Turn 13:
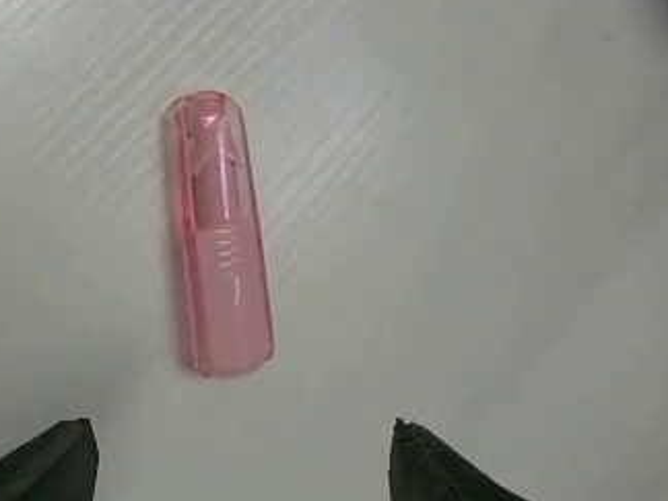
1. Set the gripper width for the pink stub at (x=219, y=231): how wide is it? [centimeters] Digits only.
2.8
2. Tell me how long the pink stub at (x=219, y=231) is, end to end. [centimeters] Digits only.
8.4
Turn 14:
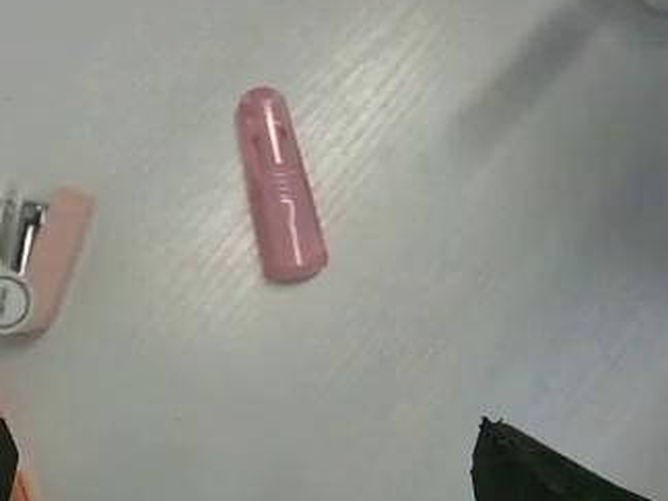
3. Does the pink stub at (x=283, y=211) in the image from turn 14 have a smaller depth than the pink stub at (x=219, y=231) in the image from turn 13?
No.
